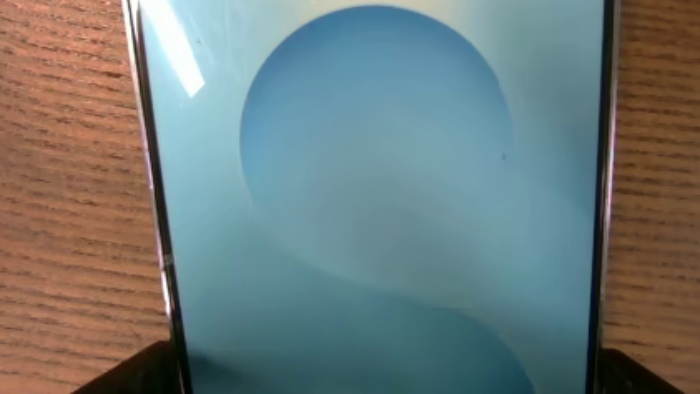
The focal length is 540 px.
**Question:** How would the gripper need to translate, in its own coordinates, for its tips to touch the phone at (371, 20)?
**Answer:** left: 0.002 metres / up: 0.059 metres / forward: 0.008 metres

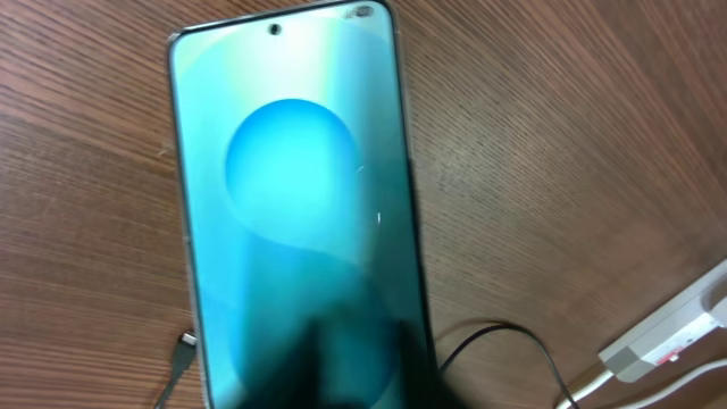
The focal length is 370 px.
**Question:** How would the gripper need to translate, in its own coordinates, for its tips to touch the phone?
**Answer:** left: 0.017 metres / up: 0.028 metres / forward: 0.021 metres

